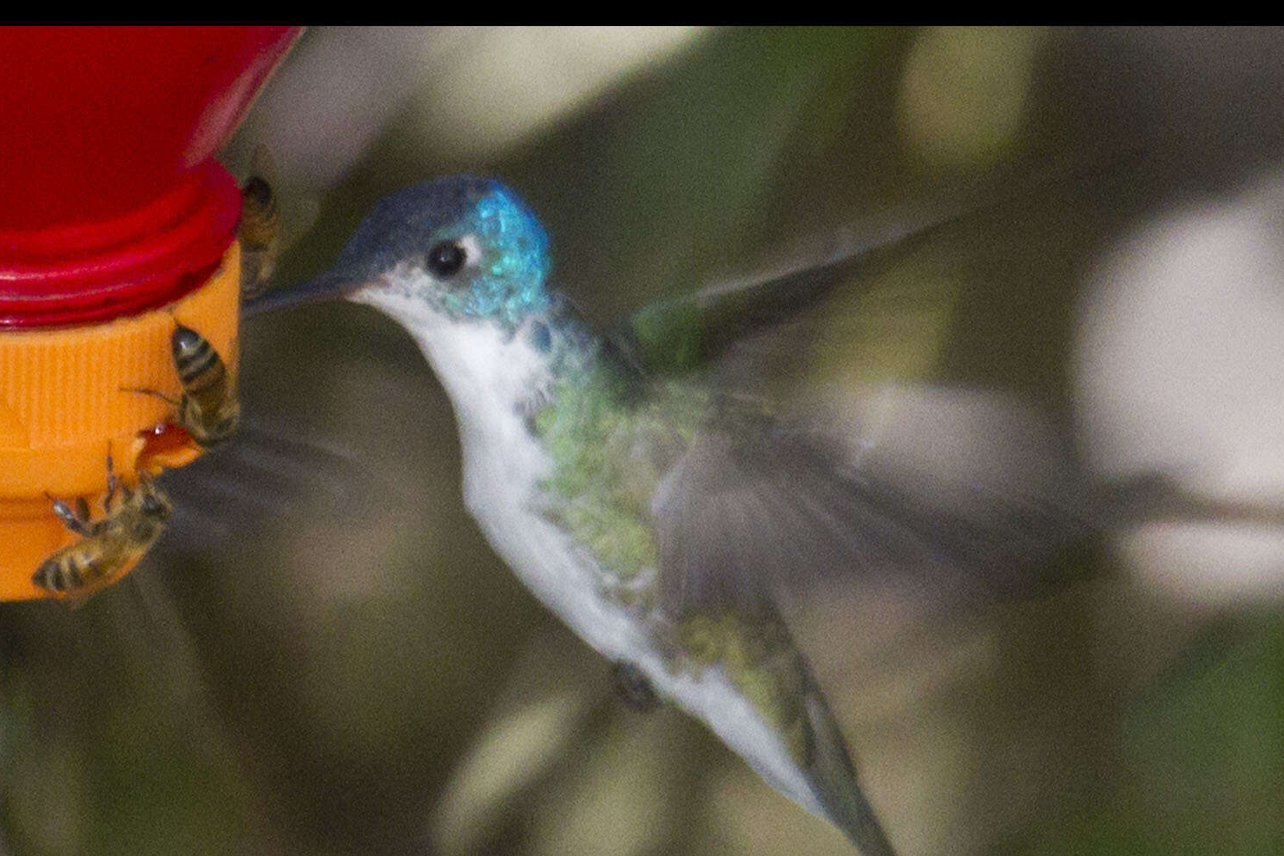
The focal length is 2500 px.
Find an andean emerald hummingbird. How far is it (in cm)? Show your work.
Location: (701, 474)
Edge pixels: (345, 247), (1017, 590)
Apparent size = √((1017 - 345)² + (590 - 247)²) = 754 px
True size ≈ 7.7 cm
Depth = focal length · true size / apparent size = 2500 · 7.7 / 754 = 25.5 cm
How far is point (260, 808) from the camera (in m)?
0.389
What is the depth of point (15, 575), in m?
0.228
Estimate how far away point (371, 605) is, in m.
0.367
